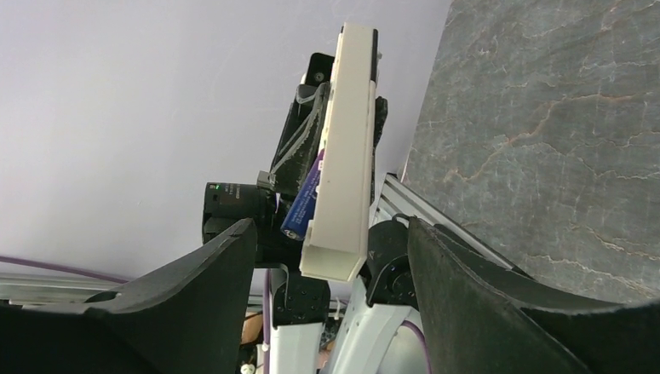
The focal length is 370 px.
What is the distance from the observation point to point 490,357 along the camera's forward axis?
71 millimetres

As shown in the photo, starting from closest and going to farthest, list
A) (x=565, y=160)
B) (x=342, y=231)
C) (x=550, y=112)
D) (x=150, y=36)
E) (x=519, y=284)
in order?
(x=519, y=284), (x=342, y=231), (x=565, y=160), (x=550, y=112), (x=150, y=36)

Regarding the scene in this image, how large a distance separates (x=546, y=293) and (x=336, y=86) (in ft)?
0.445

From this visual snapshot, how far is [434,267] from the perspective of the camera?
0.357ft

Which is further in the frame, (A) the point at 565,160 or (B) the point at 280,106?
(B) the point at 280,106

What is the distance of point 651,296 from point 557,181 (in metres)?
0.124

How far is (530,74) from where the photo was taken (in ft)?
1.325

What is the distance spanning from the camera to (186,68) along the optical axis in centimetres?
58.2

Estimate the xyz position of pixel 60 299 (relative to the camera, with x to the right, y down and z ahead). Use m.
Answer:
(-0.461, 0.192, 0.630)

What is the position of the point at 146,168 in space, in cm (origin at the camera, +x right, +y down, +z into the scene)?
(-30.9, -3.2, 61.9)

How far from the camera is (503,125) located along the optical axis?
0.432 metres

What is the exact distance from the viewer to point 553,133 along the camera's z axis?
36.5 cm

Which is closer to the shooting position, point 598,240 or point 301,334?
point 598,240

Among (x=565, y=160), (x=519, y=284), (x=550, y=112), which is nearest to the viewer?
(x=519, y=284)

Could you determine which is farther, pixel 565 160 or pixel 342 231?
pixel 565 160

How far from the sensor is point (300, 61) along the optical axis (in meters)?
0.615

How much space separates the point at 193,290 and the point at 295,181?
153 mm

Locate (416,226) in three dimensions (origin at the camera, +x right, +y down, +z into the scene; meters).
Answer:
(0.032, 0.014, 0.134)

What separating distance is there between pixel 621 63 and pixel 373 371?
40.6cm

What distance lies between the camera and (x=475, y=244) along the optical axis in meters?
0.448

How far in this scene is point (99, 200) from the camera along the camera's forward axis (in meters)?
0.621

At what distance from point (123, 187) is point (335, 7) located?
464 mm

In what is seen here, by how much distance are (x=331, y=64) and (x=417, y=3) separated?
0.391 metres
